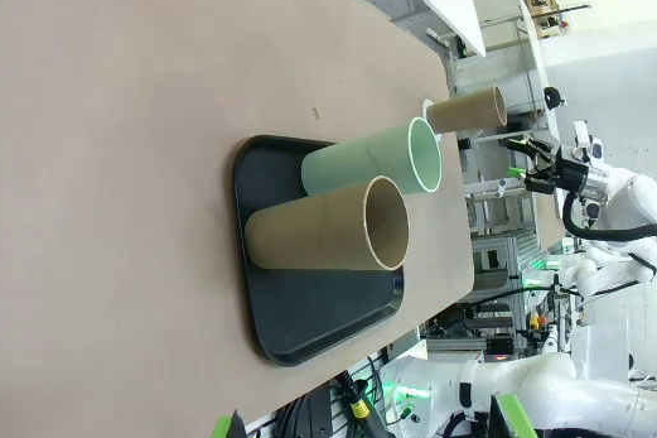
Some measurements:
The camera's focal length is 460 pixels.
After applying np.flipud to the image, which would appear higher, the tan cup near [351, 226] or the green cup near [401, 153]? The tan cup
If you rotated this photo by 180 degrees, would the green cup near [401, 153] be the higher of the two, compared with the tan cup near [351, 226]? No
